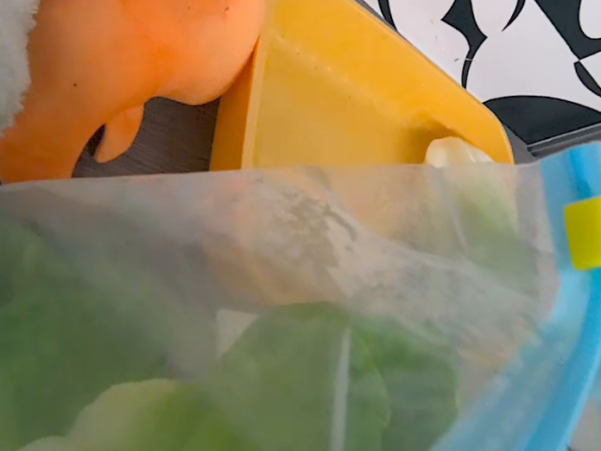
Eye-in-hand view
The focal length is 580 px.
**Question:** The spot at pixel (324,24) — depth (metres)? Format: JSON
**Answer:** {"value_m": 0.475}

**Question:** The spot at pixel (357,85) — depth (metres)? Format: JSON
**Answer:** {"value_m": 0.543}

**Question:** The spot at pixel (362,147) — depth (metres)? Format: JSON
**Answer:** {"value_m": 0.549}

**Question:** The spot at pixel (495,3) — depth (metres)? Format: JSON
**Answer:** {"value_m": 0.621}

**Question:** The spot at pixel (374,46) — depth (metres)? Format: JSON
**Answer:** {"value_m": 0.501}

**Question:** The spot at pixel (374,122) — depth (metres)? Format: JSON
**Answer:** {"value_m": 0.568}

